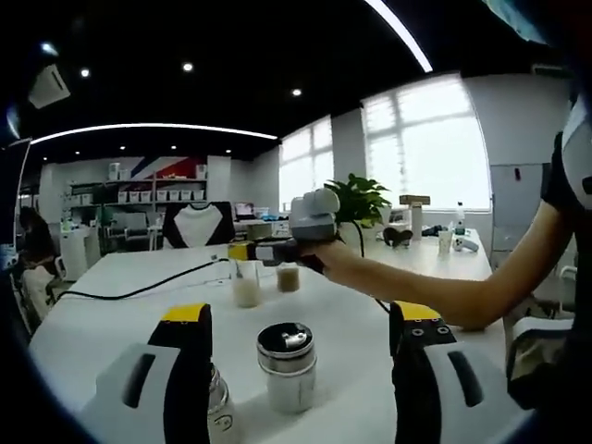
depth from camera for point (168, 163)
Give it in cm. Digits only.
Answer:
409.7
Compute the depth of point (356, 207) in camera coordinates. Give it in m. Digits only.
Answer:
0.948
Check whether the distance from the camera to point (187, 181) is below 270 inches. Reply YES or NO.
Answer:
YES
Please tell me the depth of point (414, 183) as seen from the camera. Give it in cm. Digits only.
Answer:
213.9
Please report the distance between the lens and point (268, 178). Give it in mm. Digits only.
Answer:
4830
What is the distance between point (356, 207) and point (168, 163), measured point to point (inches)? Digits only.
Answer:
202.3
